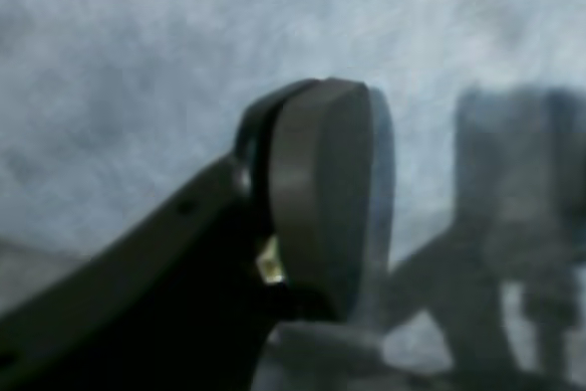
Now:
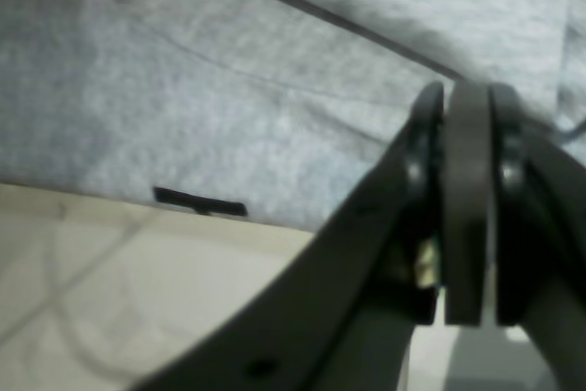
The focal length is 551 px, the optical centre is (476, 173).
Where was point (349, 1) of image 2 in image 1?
moved
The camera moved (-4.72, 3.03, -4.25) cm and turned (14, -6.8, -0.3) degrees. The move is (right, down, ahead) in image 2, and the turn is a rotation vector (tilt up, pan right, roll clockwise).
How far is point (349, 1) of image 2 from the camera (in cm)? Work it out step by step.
In image 1: it moved, so can't triangulate
Estimated depth: about 9.2 cm
